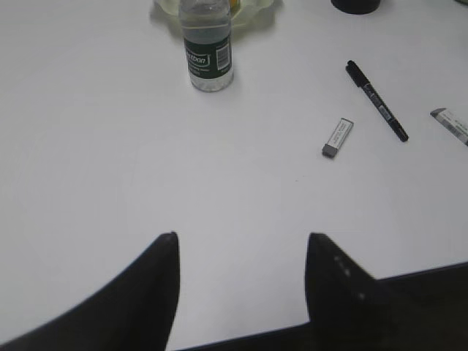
(1) Along the gripper's pointing direction, would the black pen lie beyond a 700 millimeters advance?
1) No
2) Yes
Solution: 1
(2) Robot, how far up or down in your own frame do you need to shift to line up with the black pen? Answer in mm.
Solution: Up by 2 millimeters
(3) is the gripper right of the black pen
1) No
2) Yes
Solution: 1
